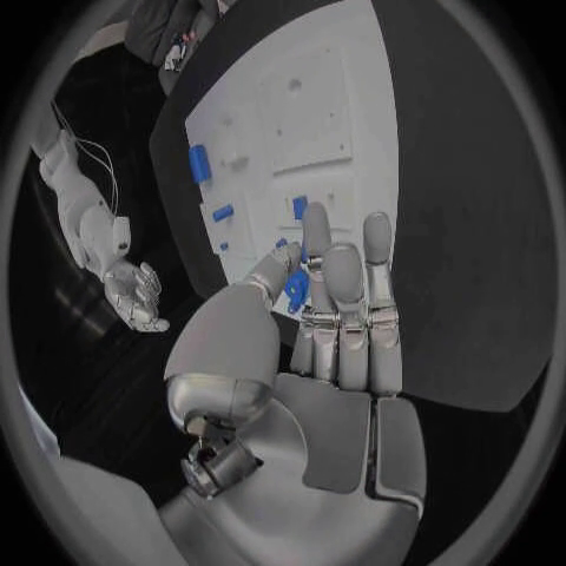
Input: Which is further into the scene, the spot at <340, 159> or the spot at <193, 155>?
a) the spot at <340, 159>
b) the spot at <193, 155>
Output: b)
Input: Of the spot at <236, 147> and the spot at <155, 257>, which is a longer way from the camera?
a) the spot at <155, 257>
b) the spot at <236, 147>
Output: a)
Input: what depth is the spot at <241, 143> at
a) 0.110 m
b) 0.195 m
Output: b)
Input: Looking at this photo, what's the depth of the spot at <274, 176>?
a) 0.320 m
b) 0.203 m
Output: b)
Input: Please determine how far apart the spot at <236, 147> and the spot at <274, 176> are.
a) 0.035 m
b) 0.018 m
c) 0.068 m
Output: c)
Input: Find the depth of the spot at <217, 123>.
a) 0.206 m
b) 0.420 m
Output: a)
